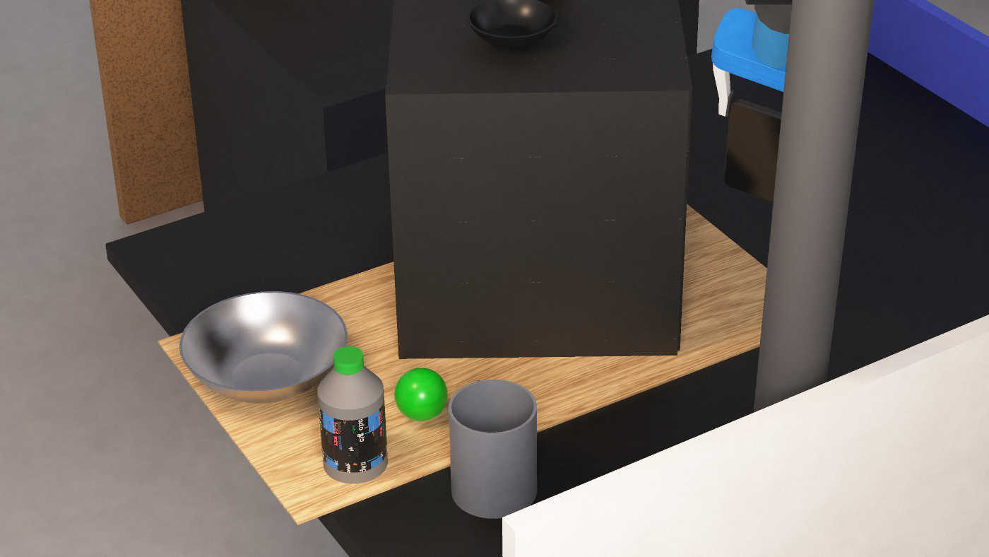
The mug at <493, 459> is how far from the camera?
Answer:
Around 2.02 m.
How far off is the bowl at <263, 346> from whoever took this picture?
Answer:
Around 2.30 m.
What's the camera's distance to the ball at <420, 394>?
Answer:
Around 2.16 m.
